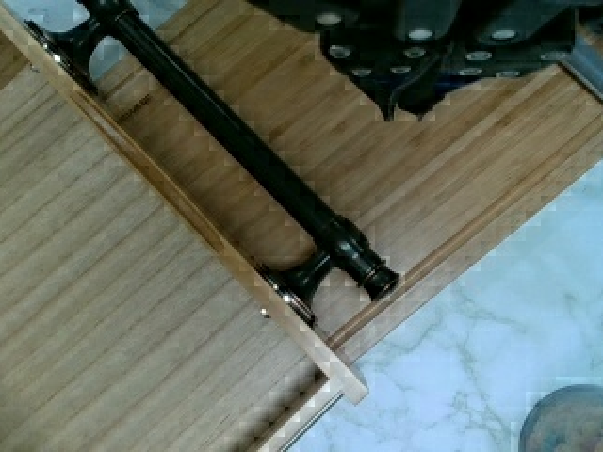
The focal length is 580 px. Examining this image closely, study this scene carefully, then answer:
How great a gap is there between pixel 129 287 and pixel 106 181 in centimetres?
8.2

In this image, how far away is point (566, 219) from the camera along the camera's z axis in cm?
43.0

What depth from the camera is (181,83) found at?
386 millimetres

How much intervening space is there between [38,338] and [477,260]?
0.329 metres

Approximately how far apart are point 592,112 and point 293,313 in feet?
0.884

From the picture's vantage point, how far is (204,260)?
0.430 metres

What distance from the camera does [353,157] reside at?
43.6 centimetres

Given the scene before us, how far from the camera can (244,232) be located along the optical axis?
0.431 m

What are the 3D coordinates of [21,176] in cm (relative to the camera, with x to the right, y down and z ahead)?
(-21.5, -3.8, 44.3)

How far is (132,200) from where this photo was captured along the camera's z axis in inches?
17.23

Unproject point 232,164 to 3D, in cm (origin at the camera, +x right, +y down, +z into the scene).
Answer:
(-5.2, -4.6, 43.8)

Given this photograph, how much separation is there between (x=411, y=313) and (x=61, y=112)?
30.7 cm

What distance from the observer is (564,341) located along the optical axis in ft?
1.381

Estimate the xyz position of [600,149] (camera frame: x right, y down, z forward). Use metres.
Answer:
(0.215, -0.055, 0.425)

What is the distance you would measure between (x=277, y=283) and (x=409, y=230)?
0.128 m

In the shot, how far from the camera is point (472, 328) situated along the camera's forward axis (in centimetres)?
42.7

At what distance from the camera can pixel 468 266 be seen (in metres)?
0.424

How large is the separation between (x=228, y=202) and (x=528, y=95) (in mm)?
234
